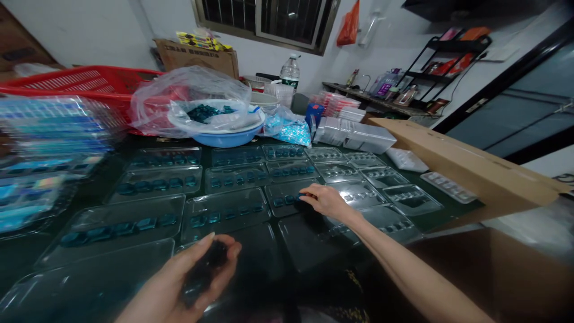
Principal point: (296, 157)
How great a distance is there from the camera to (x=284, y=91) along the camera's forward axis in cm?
82.7

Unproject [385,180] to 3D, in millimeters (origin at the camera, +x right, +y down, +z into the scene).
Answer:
(297, 101, 475)

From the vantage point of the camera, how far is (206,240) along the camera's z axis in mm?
165

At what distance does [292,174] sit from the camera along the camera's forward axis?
1.382ft

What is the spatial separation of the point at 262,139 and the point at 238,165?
0.701ft

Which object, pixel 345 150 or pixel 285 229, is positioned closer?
pixel 285 229

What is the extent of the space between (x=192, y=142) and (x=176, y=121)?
0.155 metres

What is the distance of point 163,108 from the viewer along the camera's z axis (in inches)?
13.16

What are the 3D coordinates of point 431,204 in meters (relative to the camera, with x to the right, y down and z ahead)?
(0.401, 0.184, 0.420)

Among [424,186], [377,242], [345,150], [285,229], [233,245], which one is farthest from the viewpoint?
[345,150]

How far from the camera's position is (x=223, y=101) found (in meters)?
0.511

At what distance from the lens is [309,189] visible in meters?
0.308

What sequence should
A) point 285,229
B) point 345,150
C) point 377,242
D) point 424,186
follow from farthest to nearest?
point 345,150 > point 424,186 > point 285,229 > point 377,242

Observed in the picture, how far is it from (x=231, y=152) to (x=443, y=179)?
0.789 m

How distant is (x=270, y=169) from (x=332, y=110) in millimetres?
656

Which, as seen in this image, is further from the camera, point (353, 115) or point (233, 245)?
point (353, 115)

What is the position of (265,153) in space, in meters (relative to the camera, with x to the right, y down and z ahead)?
(-0.108, -0.024, 0.496)

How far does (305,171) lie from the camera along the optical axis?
445mm

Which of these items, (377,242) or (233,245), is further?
(377,242)

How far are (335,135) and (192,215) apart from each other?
21.86 inches

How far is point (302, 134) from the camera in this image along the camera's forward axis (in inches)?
22.91

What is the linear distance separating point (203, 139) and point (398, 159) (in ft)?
2.435

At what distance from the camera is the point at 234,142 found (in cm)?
48.5
